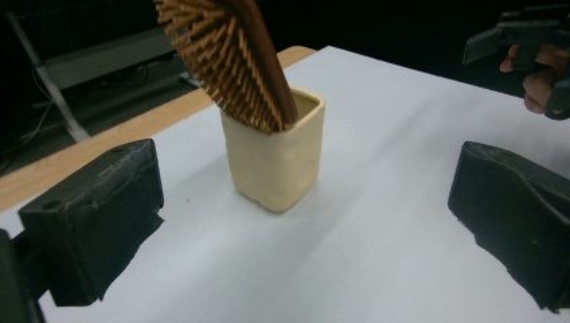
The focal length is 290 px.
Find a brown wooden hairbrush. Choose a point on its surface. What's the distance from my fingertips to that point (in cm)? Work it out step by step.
Where the fingertips would meet: at (311, 166), depth ≈ 11.2 cm
Brown wooden hairbrush: at (217, 30), depth ≈ 17.4 cm
Forward = object depth - fingertip depth = 17.4 - 11.2 = 6.2 cm
Right of the fingertips ≈ -5.1 cm
Down from the fingertips ≈ -8.1 cm
Distance = √(forward² + right² + down²) = √(6.2² + (-5.1)² + (-8.1)²) = 11.4 cm
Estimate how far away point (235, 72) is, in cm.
19.1
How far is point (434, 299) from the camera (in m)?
0.25
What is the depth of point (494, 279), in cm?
26.4
